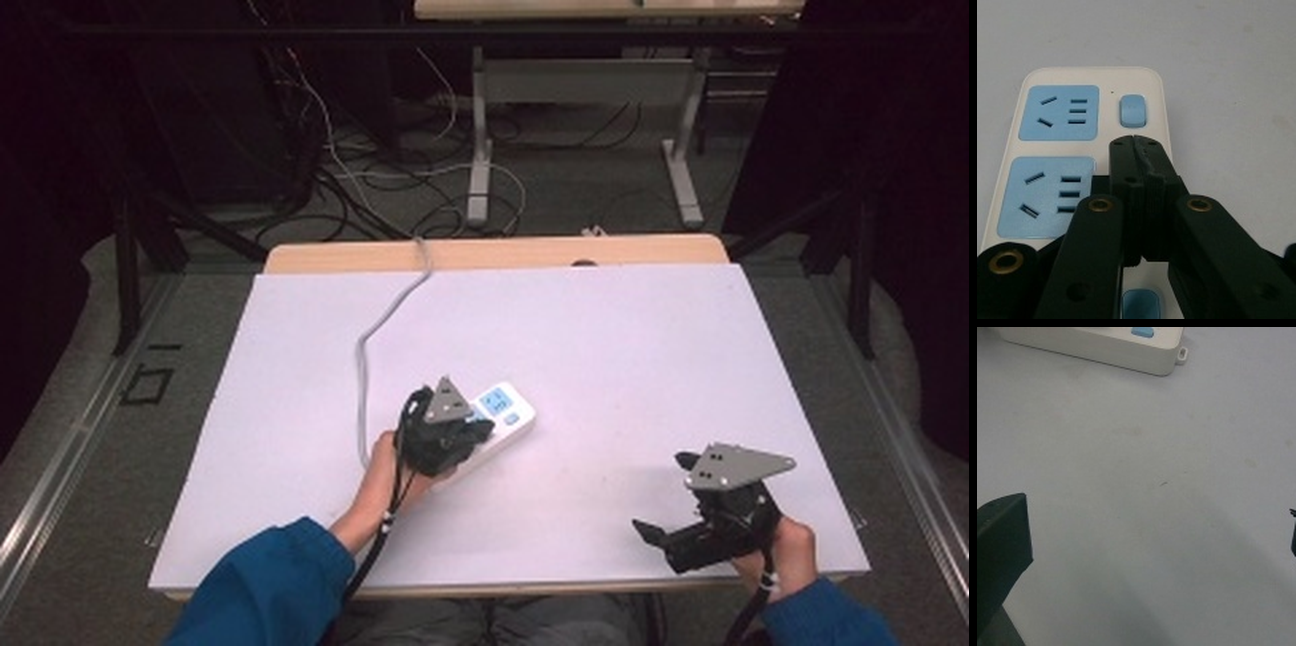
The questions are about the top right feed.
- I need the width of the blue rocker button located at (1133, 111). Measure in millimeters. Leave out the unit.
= 11
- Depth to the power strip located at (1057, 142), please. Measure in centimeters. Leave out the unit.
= 12.2
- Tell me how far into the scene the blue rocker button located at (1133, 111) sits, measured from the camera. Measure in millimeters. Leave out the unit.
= 128
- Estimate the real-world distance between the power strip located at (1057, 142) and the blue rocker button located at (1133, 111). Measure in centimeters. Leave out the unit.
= 3.6
